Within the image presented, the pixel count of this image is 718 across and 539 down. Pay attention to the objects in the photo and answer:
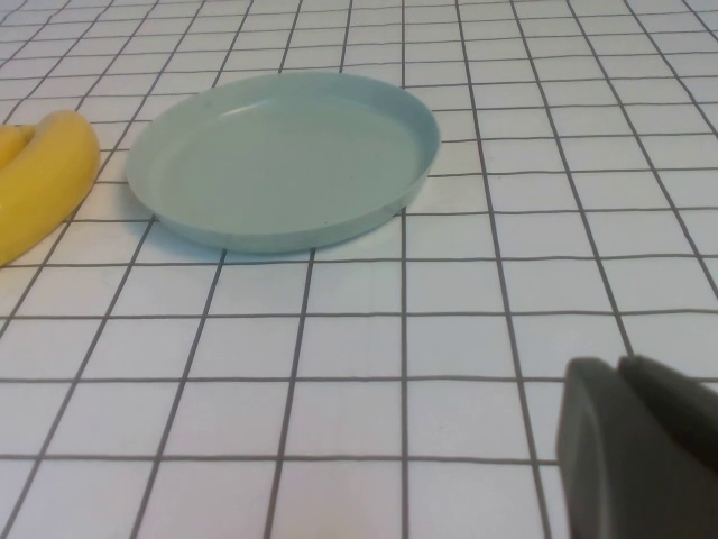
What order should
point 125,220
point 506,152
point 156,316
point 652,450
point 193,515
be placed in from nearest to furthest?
1. point 652,450
2. point 193,515
3. point 156,316
4. point 125,220
5. point 506,152

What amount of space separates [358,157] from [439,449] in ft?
0.707

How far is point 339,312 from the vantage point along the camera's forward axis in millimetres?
323

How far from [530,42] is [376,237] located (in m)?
0.277

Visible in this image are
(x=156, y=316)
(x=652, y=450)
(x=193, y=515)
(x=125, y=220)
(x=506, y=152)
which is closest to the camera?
(x=652, y=450)

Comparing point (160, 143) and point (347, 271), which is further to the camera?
point (160, 143)

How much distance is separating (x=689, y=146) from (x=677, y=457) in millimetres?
389

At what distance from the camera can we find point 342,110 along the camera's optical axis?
0.465 meters

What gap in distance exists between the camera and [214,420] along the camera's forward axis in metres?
0.279

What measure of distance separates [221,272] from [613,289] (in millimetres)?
193

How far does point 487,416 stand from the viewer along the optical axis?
0.895ft

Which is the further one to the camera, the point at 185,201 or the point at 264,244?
the point at 185,201

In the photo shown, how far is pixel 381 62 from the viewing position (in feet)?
1.750

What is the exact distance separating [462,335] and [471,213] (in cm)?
9.5

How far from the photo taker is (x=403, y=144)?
1.403 ft

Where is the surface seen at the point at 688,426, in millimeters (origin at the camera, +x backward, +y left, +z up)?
(-91, -44, -19)

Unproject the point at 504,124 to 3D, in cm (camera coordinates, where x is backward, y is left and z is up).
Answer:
(-45.0, -9.7, 10.6)

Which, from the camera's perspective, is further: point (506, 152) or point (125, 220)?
point (506, 152)

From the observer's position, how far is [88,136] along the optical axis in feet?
1.357

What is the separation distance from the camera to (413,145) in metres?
0.424

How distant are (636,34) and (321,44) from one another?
252 mm

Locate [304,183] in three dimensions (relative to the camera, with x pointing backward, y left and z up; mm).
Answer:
(-404, 31, 60)

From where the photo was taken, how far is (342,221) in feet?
1.135
